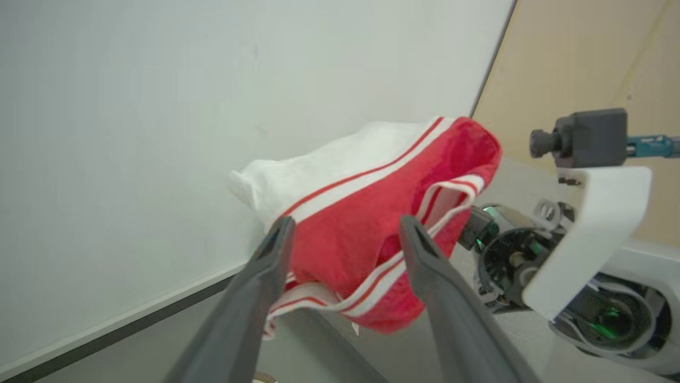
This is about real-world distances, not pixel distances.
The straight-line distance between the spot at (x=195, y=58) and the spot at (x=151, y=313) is 54.1 cm.
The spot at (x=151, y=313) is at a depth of 56.7 cm.
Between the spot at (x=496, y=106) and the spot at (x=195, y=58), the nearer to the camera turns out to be the spot at (x=195, y=58).
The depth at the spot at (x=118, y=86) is 37.2 cm.
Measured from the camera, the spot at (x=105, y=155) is 39.5 cm away.
